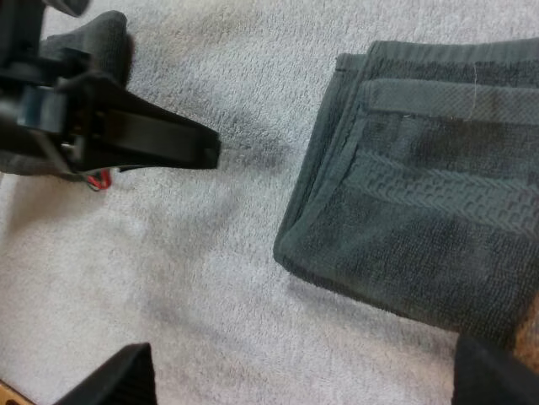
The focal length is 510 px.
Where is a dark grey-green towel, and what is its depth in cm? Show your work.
Location: (413, 214)
Edges: (391, 310), (480, 45)
Apparent span = √((480 - 391)² + (310 - 45)²) = 280 px
Real span ≈ 15.9 cm
Distance from the camera = focal length · real span / apparent span = 510 · 15.9 / 280 = 29.0 cm
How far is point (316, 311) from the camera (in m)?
0.323
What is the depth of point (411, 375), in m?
0.284
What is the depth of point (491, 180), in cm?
27.1
